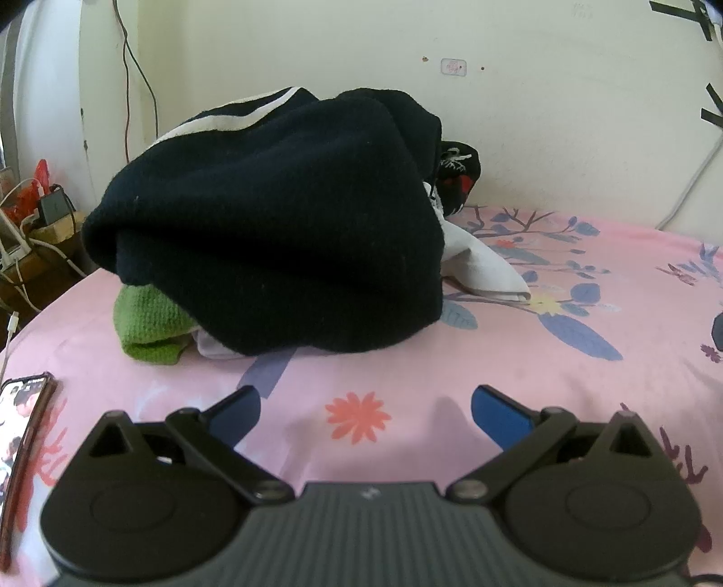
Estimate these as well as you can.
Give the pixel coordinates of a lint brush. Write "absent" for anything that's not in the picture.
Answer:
absent
At which pixel can you see a white garment, and how far away, in millimeters? Write "absent" for anything that's not in the picture.
Answer:
(479,266), 244 mm
Locate the dark navy garment with one point. Write "absent" for anything that's not in the picture.
Answer:
(280,225)
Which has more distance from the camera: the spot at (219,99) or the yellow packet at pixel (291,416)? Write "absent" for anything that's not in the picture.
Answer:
absent
